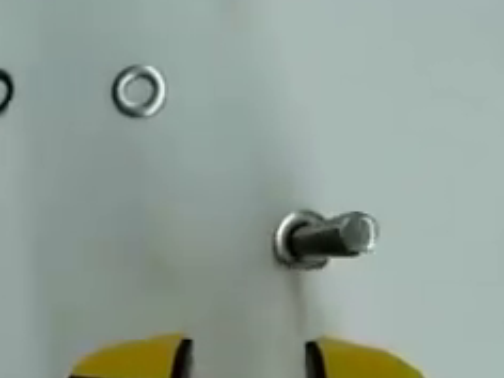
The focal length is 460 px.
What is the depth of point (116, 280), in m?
0.14
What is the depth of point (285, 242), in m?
0.14
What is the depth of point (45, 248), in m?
0.14
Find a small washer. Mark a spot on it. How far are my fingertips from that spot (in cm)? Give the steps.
Where the fingertips would meet: pixel (243, 353), depth ≈ 12.5 cm
Small washer: pixel (139, 75), depth ≈ 15.7 cm
Forward = object depth - fingertip depth = 15.7 - 12.5 = 3.2 cm
Right of the fingertips ≈ -3.6 cm
Down from the fingertips ≈ -8.7 cm
Straight-line distance = √(forward² + right² + down²) = √(3.2² + (-3.6)² + (-8.7)²) = 9.9 cm
